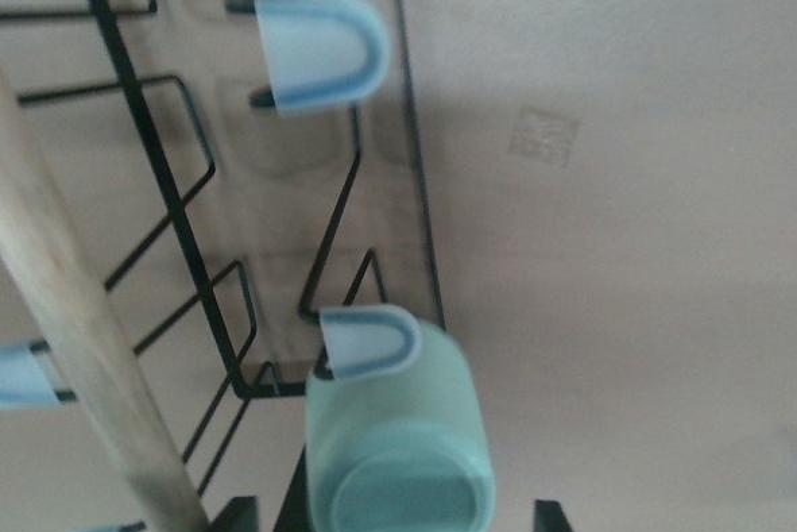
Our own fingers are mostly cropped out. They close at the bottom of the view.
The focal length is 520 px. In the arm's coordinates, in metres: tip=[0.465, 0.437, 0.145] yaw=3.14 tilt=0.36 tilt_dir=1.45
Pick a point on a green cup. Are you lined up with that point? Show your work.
Green cup: pixel (398, 466)
Going straight down, the gripper lands at: (405, 474)
Offset right in the picture ≈ -0.002 m
Offset up in the picture ≈ 0.003 m
Picture right, in the arm's axes = (cos(yaw), sin(yaw)) = (cos(3.14), sin(3.14)) = (-1.000, 0.002)
Picture up, in the arm's axes = (-sin(yaw), cos(yaw)) = (-0.002, -1.000)
Move = offset right * picture right + offset up * picture up = -0.002 * (-1.000, 0.002) + 0.003 * (-0.002, -1.000) = (0.002, -0.003) m
Goal = tip + move = (0.465, 0.437) + (0.002, -0.003) = (0.467, 0.434) m
Distance to move = sqrt(0.002^2 + (-0.003)^2) = 0.004 m
Lined up (within 0.02 m)? 0.004 < 0.02, so yes
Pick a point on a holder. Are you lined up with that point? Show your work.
Holder: pixel (204, 289)
Going straight down, the gripper lands at: (405, 474)
Offset right in the picture ≈ -0.121 m
Offset up in the picture ≈ 0.016 m
Picture right, in the arm's axes = (cos(yaw), sin(yaw)) = (cos(3.14), sin(3.14)) = (-1.000, 0.002)
Picture up, in the arm's axes = (-sin(yaw), cos(yaw)) = (-0.002, -1.000)
Move = offset right * picture right + offset up * picture up = -0.121 * (-1.000, 0.002) + 0.016 * (-0.002, -1.000) = (0.121, -0.016) m
Goal = tip + move = (0.465, 0.437) + (0.121, -0.016) = (0.586, 0.421) m
Distance to move = sqrt(0.121^2 + (-0.016)^2) = 0.122 m
Lined up (within 0.02 m)? 0.122 >= 0.02, so no
